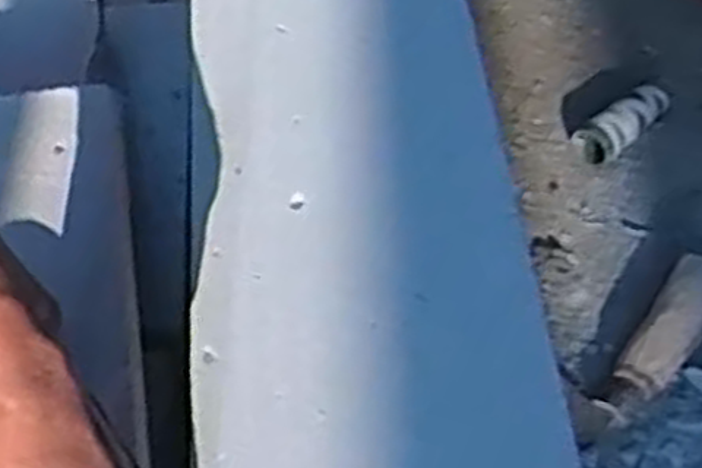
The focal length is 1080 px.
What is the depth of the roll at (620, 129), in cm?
109.0
